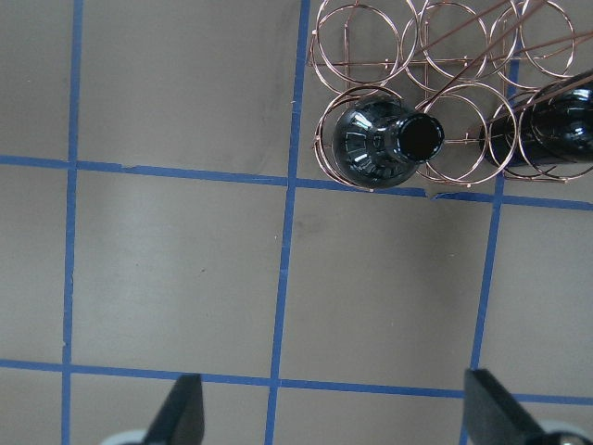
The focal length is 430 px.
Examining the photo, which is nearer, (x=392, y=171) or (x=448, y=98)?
(x=392, y=171)

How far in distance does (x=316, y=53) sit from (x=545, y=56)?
10.03 inches

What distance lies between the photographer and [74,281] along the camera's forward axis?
0.490 meters

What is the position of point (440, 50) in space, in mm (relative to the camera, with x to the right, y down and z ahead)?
(152, -186, 471)

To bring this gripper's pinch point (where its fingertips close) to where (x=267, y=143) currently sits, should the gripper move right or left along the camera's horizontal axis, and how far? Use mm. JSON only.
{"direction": "left", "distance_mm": 50}

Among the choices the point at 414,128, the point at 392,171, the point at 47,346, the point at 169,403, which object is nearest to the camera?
the point at 169,403

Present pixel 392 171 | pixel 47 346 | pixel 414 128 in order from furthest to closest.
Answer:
pixel 47 346
pixel 392 171
pixel 414 128

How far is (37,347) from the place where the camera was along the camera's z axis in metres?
0.498

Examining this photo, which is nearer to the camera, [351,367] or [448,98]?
[448,98]

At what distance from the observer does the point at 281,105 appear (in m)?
0.473

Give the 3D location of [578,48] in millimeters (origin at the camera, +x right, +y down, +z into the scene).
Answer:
(310, -192, 476)

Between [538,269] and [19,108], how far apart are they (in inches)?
24.20

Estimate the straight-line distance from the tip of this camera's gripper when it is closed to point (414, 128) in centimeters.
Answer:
13.8

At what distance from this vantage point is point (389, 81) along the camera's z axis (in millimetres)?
474

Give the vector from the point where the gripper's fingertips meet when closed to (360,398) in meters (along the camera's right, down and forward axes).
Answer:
(0.060, 0.155, 0.355)

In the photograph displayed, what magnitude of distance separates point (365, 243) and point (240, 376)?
0.711 ft

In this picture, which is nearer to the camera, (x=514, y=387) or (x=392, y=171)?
(x=392, y=171)

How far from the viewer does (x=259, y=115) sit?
47.4 centimetres

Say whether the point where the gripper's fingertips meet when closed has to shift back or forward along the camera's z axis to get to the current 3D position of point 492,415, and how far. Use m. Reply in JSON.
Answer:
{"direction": "back", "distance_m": 0.036}

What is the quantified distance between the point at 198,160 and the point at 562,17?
435 mm

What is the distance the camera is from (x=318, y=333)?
0.504m

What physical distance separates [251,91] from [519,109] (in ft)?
0.880

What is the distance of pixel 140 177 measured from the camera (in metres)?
0.478

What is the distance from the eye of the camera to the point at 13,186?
47.6 centimetres

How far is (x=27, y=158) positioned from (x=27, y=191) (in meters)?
0.037

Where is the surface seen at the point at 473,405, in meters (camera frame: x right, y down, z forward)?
(0.055, 0.060, 0.137)

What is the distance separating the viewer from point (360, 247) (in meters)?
0.493
